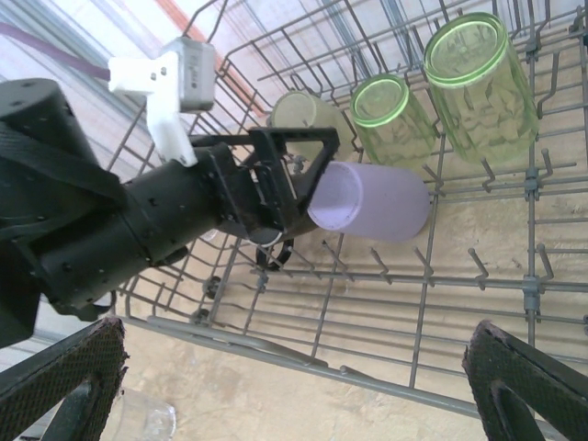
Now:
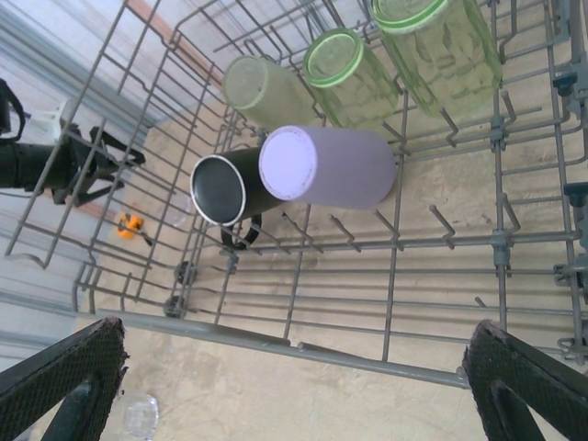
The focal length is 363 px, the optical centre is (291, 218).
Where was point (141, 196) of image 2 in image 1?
hidden
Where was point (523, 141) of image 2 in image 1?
[556, 193]
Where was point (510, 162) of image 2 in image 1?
[542, 211]
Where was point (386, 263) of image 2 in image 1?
[415, 296]
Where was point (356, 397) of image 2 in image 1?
[377, 425]
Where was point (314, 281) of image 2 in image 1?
[342, 308]
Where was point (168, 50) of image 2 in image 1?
[217, 76]
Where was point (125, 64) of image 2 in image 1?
hidden
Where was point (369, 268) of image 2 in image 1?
[397, 300]
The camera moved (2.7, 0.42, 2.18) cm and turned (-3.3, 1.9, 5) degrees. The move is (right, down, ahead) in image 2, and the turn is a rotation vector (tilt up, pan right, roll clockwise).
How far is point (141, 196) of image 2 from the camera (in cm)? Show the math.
Same point in image 1: hidden, so can't triangulate
Depth ~ 76.9 cm
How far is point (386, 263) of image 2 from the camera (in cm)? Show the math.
Same point in image 1: (415, 296)
Lens distortion: small
Without the rotation = (415, 296) rotated by (3.3, -1.9, -5) degrees = (406, 263)
Shift in x = 406 - 386 = 20 px
Pixels from centre = 406 - 291 = 115 px
Depth = (focal length * move right - pixels from centre * move ahead) / shift = (363 * 2.7 - 115 * 2.18) / 20 = (980.1 - 250.7) / 20 = 729.4 / 20 = 36.5 cm
